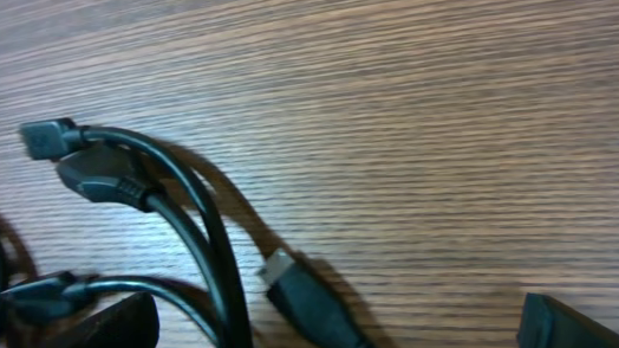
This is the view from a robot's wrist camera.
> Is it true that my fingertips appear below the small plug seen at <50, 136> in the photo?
yes
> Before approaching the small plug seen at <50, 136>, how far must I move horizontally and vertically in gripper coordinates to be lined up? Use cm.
11.5 left, then 2.3 up
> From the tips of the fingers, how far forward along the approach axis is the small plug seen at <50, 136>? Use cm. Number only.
6.7
